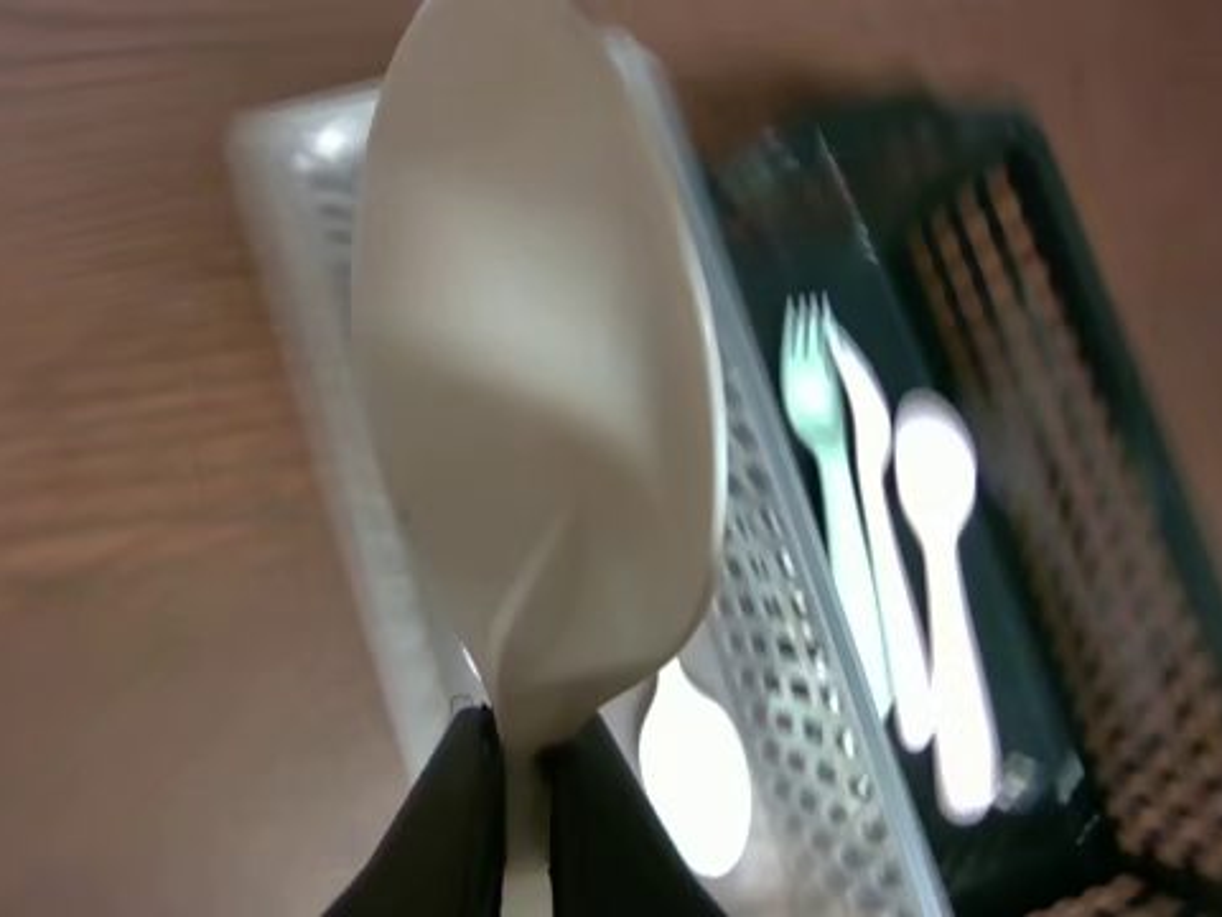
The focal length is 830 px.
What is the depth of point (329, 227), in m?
0.328
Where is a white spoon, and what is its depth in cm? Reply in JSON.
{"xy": [935, 462], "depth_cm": 32.6}
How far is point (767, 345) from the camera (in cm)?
33.2
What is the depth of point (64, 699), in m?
0.292
